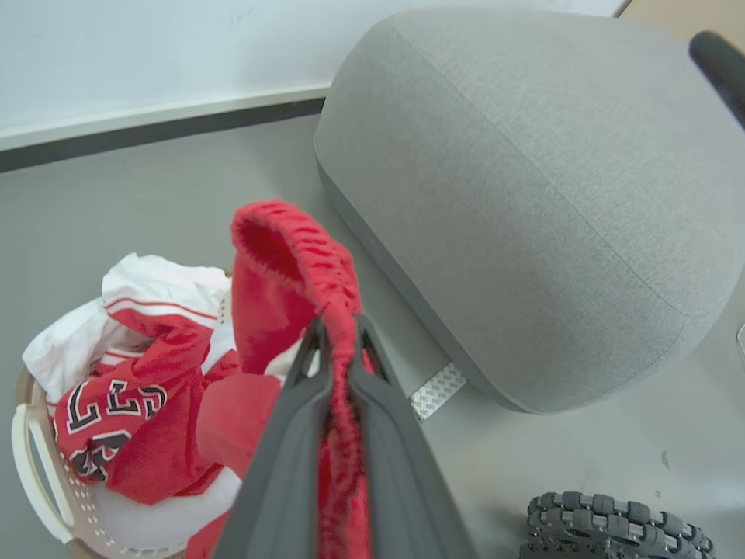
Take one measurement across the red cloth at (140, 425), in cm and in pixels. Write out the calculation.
Real size ~ 18.3 cm
Edge pixels: (128, 496), (161, 305)
Size in the image = sqrt((161 - 128)**2 + (496 - 305)**2) = 194 px
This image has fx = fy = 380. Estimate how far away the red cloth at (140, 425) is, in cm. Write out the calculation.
Distance = focal length * real size / size in the image = 380 * 18.3 / 194 = 35.8 cm
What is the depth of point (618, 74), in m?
0.503
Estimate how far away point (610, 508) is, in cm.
40.9
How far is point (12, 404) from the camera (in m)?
0.428
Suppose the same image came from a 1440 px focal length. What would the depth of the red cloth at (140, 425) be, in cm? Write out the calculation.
Distance = focal length * real size / size in the image = 1440 * 18.3 / 194 = 135.8 cm
